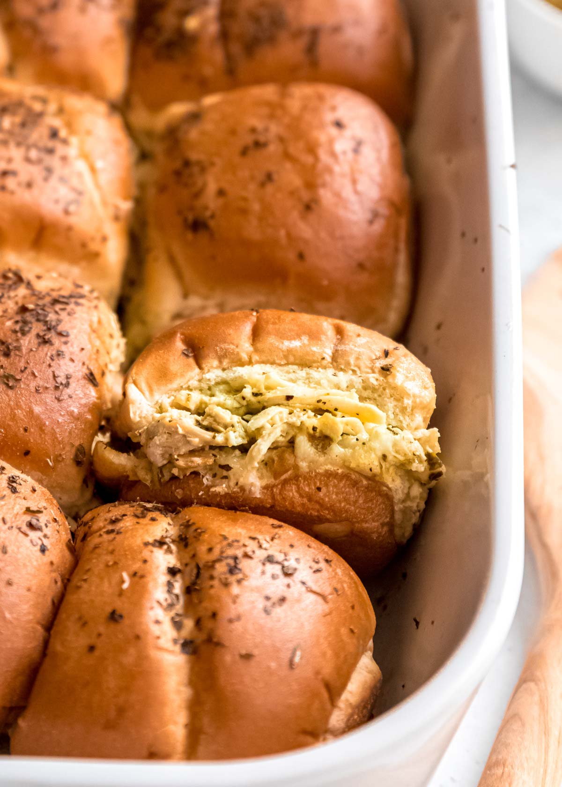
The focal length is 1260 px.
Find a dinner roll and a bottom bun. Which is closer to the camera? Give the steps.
Dinner roll: pixel (200, 642), depth: about 22.1 cm
Bottom bun: pixel (303, 507), depth: about 24.7 cm
Compare the depths: 22.1 < 24.7
Closer: dinner roll
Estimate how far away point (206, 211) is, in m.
0.300
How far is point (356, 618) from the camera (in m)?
0.233
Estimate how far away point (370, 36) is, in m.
0.327
